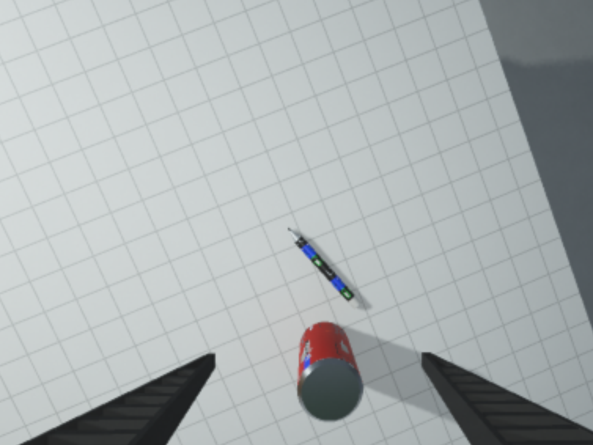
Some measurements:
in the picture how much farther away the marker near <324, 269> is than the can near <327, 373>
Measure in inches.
~4.2 inches.
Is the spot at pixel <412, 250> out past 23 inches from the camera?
No.
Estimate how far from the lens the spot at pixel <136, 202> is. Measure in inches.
~17.5 inches.
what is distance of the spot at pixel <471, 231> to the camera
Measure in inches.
~16.9 inches.
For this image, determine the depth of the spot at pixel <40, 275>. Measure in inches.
~17.8 inches.
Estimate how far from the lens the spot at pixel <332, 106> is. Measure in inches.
~17.1 inches.
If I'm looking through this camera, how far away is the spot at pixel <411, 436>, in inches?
~17.2 inches.
